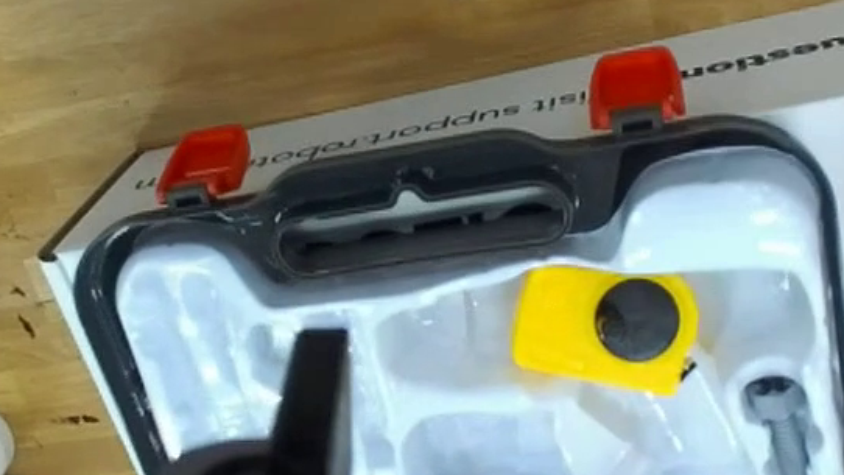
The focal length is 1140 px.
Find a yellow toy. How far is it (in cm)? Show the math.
Pixel: (601, 323)
Edge pixels: (517, 310), (694, 340)
Span in pixels = √((694 - 517)² + (340 - 310)²) = 180 px
Real span ≈ 6.4 cm
Distance from the camera = focal length · real span / span in pixels = 1140 · 6.4 / 180 = 40.5 cm
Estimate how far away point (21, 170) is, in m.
0.589
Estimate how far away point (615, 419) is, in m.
0.444
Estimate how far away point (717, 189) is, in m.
0.371
